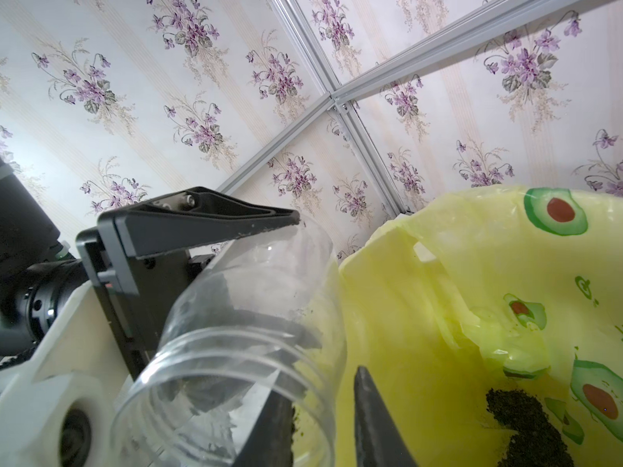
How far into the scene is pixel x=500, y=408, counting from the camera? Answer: 32.0 centimeters
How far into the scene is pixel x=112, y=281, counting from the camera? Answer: 12.9 centimeters
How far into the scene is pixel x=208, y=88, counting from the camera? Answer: 61.7 centimeters
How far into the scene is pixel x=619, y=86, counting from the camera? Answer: 28.7 centimeters
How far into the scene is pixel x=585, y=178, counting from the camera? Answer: 37.2 centimeters
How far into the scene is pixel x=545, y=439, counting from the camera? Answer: 28.5 centimeters
